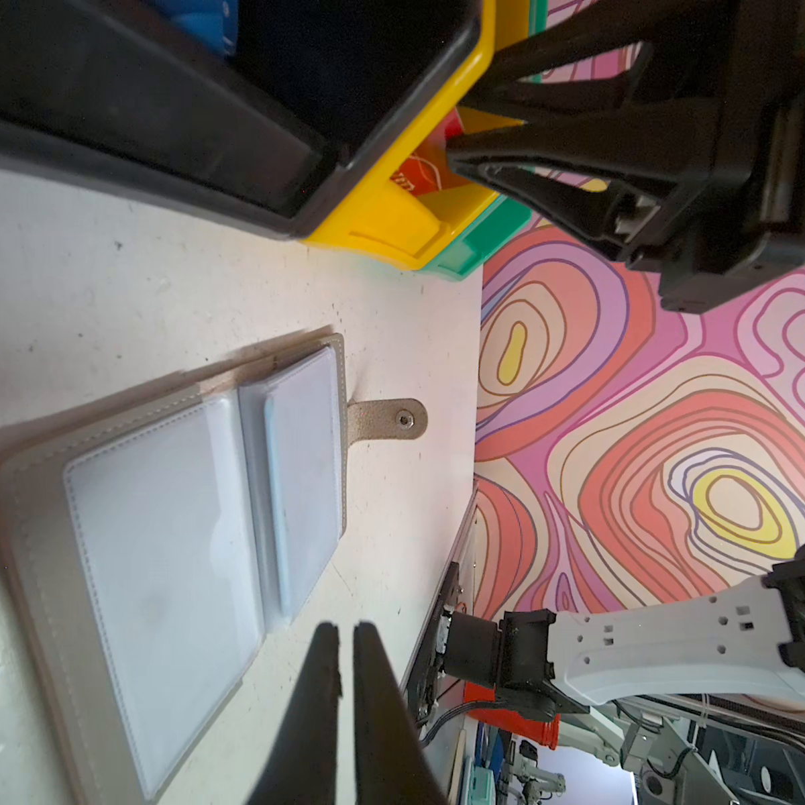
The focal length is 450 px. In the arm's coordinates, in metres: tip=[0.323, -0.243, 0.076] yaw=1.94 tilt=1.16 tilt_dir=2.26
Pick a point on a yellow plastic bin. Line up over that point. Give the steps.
Yellow plastic bin: pixel (393, 225)
Where the gripper would land: (138, 587)
Gap right in the picture: about 0.100 m
Gap up in the picture: about 0.098 m
Picture right, in the arm's axes = (cos(yaw), sin(yaw)) = (cos(1.94), sin(1.94)) = (-0.361, 0.933)
Picture up, in the arm's axes = (-sin(yaw), cos(yaw)) = (-0.933, -0.361)
Move = gap right * picture right + gap up * picture up = 0.100 * (-0.361, 0.933) + 0.098 * (-0.933, -0.361) = (-0.128, 0.058) m
Goal = tip + move = (0.323, -0.243) + (-0.128, 0.058) = (0.195, -0.185) m
Length of the move = sqrt((-0.128)^2 + 0.058^2) = 0.141 m
Already lined up (within 0.02 m)? 0.141 >= 0.02, so no
